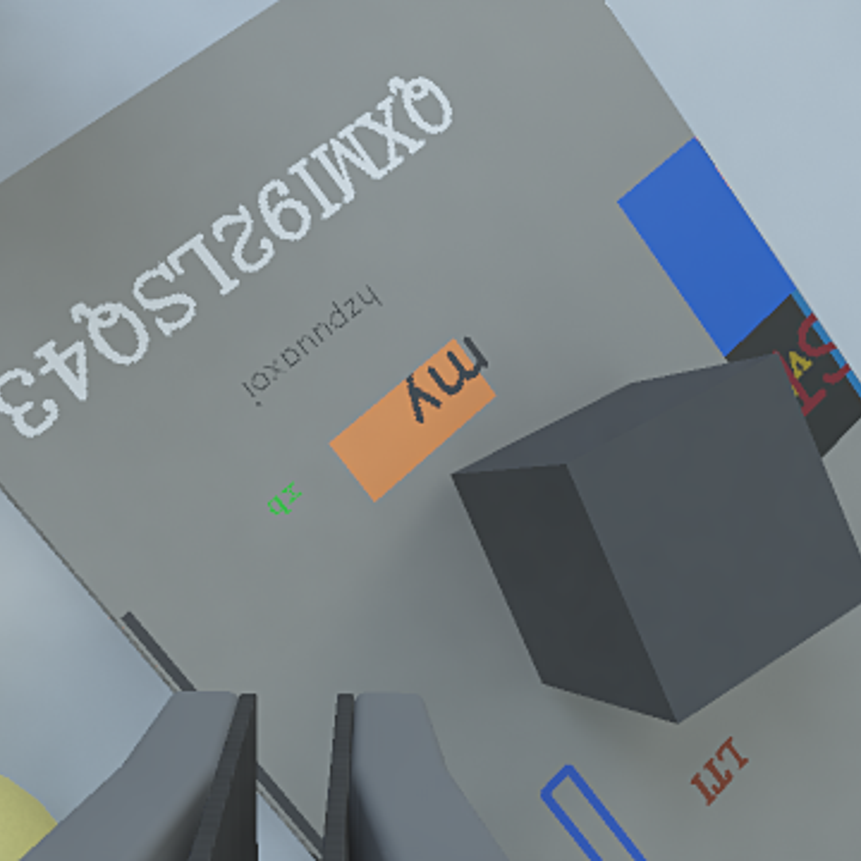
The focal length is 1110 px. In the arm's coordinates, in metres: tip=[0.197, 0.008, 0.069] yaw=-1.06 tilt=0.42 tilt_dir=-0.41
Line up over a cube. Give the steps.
Cube: at (668, 536)
Going straight down, the gripper lands at: (226, 719)
Offset right in the image ~ 0.057 m
Offset up in the image ~ 0.031 m
Image right, in the arm's axes = (cos(yaw), sin(yaw)) = (cos(-1.06), sin(-1.06)) = (0.489, -0.872)
Image up, in the arm's axes = (-sin(yaw), cos(yaw)) = (0.872, 0.489)
Move = offset right * image right + offset up * image up = 0.057 * (0.489, -0.872) + 0.031 * (0.872, 0.489) = (0.055, -0.035) m
Goal = tip + move = (0.197, 0.008) + (0.055, -0.035) = (0.252, -0.027) m
Distance to move = sqrt(0.055**2 + (-0.035)**2) = 0.065 m
Lined up to begin with (within 0.02 m)? 0.065 >= 0.02, so no
